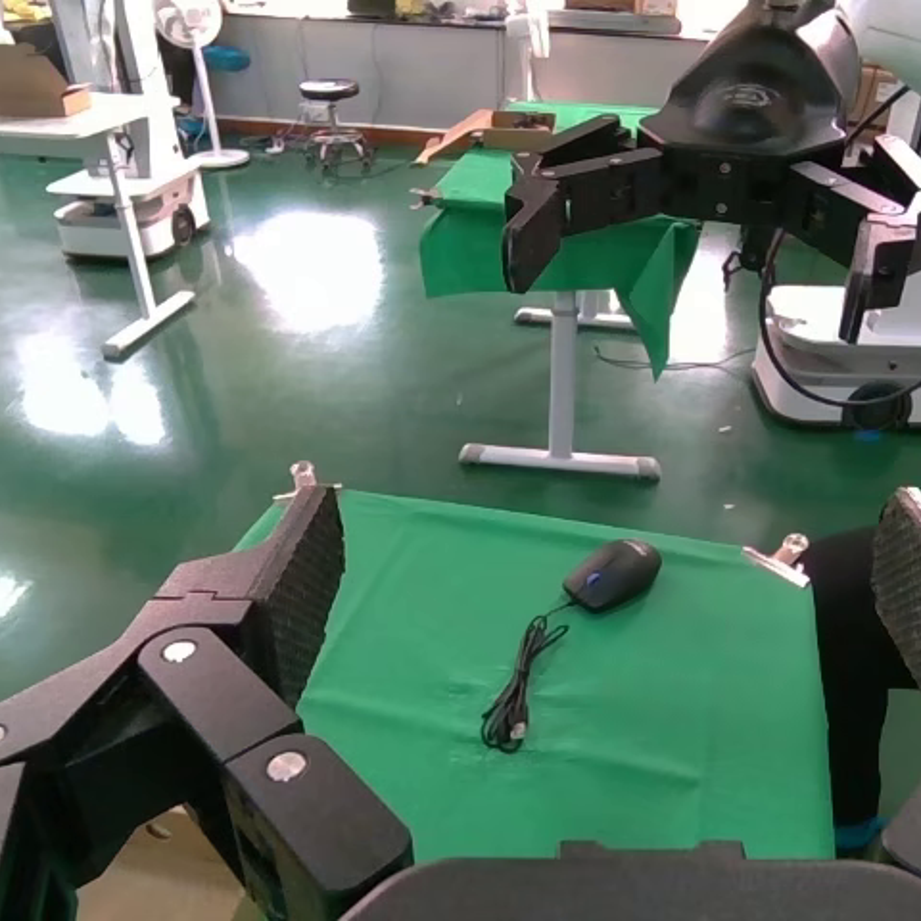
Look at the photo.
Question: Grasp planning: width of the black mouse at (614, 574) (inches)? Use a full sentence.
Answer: The span of the black mouse at (614, 574) from edge to edge is 2.4 in.

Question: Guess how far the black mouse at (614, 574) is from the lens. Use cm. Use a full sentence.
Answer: From the viewpoint of this photo, the black mouse at (614, 574) is 82.4 cm away.

